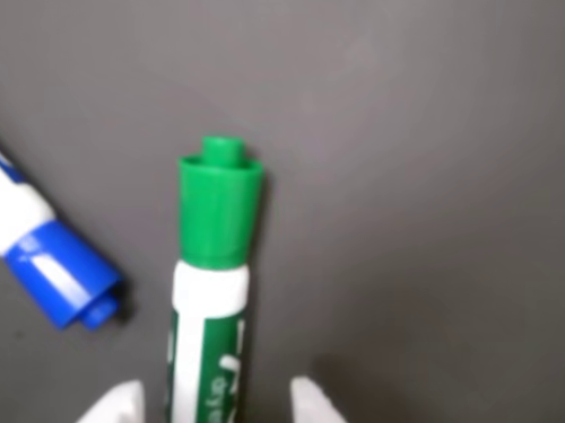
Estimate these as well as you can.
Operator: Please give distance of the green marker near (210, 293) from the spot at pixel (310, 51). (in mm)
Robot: 60 millimetres or so.
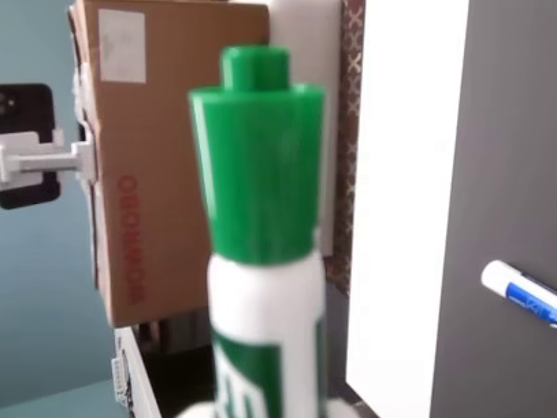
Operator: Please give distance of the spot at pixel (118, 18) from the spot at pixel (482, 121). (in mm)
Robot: 463 millimetres or so.
